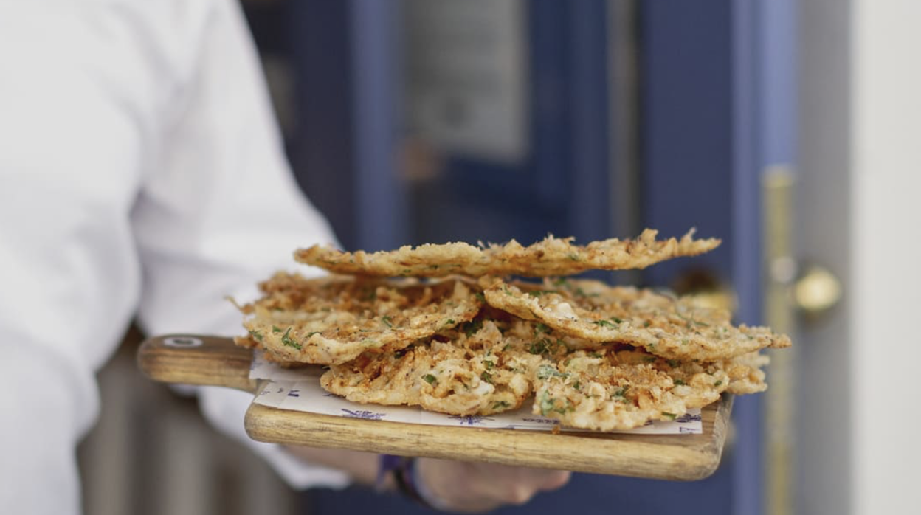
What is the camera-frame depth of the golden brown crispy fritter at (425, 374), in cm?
78.4
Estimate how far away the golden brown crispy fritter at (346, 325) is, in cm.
85.2
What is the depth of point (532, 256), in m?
0.788
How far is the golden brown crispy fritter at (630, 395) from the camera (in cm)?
75.3
